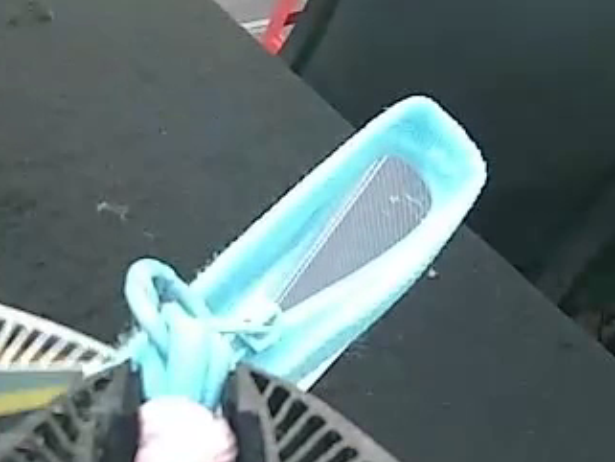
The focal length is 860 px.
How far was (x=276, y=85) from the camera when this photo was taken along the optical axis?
0.579 metres

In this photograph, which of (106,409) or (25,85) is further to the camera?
(25,85)

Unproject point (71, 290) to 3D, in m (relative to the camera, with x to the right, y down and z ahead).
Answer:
(-0.113, 0.028, 0.409)

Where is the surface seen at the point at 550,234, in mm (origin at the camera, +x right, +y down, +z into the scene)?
(251, 4, 907)

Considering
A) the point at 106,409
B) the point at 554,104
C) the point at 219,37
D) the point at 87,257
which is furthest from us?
the point at 554,104

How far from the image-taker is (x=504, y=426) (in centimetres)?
43.2

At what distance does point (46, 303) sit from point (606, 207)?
0.625 m

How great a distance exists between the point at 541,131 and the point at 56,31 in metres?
0.492

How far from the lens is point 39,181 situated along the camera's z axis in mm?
450

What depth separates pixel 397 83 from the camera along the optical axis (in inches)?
35.69

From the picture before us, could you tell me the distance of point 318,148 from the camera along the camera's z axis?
547 millimetres

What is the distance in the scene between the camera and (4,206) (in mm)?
431

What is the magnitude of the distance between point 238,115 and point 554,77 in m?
0.392

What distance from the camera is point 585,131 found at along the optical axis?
0.830 m

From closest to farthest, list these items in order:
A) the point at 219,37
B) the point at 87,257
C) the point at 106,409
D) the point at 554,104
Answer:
the point at 106,409
the point at 87,257
the point at 219,37
the point at 554,104

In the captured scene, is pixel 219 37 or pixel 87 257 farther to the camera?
pixel 219 37

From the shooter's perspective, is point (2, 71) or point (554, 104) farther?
point (554, 104)

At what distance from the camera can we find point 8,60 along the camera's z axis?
0.508 m

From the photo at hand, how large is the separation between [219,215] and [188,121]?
7.9 centimetres

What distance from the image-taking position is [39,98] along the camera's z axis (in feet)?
1.621

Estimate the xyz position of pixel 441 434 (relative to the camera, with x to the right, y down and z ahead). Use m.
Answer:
(0.064, 0.097, 0.416)

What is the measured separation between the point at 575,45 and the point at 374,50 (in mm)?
211

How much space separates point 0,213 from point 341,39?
0.586 meters
